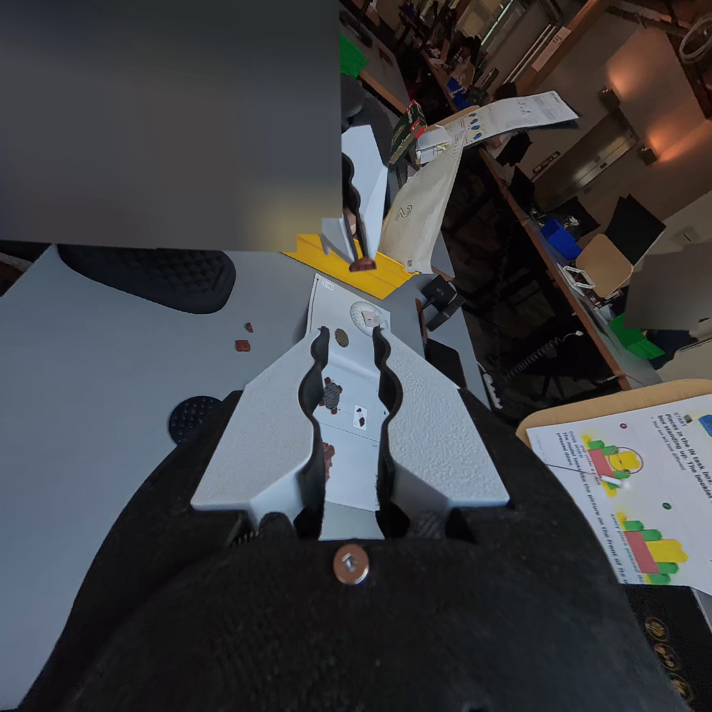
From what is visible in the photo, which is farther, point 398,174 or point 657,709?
point 398,174

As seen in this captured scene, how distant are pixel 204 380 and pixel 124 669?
351 mm

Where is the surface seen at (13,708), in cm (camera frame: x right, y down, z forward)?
(-21.8, 22.5, 19.0)

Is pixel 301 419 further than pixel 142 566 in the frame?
Yes

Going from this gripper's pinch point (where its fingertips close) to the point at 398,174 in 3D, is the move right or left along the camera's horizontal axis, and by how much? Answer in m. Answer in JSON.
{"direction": "right", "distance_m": 0.158}

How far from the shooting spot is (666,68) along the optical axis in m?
4.523

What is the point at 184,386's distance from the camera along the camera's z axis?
34.1 centimetres

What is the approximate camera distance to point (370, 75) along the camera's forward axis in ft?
4.722

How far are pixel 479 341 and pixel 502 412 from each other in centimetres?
68.5

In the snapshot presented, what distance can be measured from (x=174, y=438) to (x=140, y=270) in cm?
21.0

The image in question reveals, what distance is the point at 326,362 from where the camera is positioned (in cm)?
13.2

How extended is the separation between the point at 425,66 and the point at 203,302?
19.619 feet

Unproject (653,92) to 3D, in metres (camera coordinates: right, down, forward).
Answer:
(4.685, -4.153, 4.708)

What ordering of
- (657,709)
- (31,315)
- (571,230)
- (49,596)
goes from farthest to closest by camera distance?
(571,230) > (31,315) > (49,596) > (657,709)

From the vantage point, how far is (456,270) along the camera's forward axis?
293.2cm

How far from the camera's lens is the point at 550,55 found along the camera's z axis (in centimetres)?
379.5

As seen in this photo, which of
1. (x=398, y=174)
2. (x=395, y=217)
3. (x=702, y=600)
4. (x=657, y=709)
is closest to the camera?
(x=657, y=709)

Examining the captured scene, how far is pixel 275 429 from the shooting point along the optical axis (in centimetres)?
8.0

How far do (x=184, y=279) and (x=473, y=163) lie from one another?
3.626m

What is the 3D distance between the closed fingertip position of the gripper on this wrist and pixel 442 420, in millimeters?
81

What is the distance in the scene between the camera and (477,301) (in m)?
2.776

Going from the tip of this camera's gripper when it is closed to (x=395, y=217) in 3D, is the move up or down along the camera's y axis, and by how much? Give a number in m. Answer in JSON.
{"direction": "up", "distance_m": 0.270}

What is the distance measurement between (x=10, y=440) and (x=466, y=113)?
4.640 ft

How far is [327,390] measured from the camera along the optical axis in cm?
44.6

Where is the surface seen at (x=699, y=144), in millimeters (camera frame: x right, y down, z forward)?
(5586, -3440, 4857)

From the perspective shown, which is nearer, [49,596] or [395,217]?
[49,596]

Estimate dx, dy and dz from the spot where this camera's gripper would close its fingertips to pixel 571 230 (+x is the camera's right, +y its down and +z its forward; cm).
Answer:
(178.7, -102.3, 232.0)
